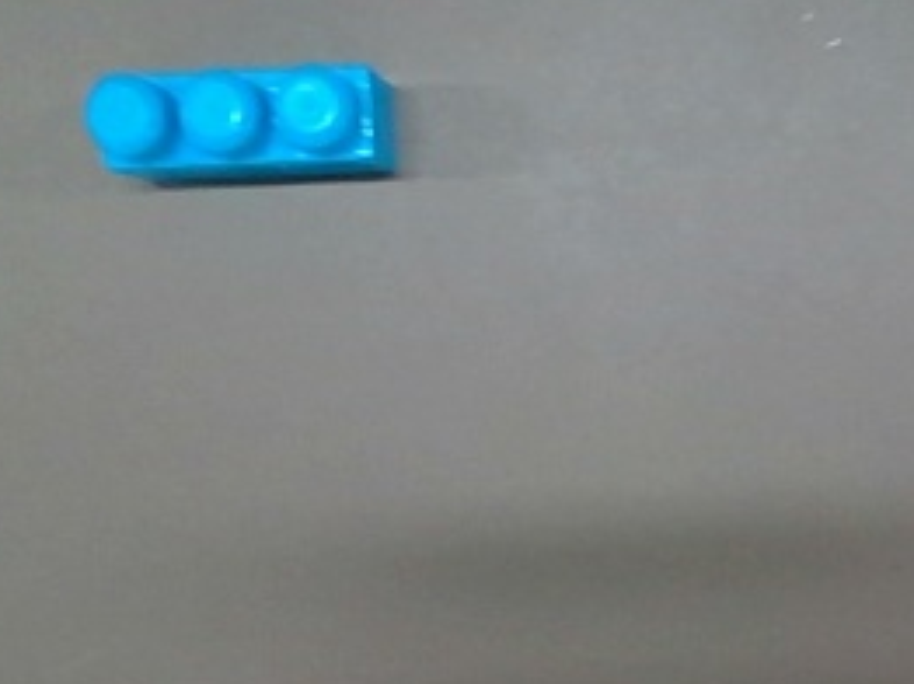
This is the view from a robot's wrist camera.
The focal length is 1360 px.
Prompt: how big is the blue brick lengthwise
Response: Probably 9.9 cm.

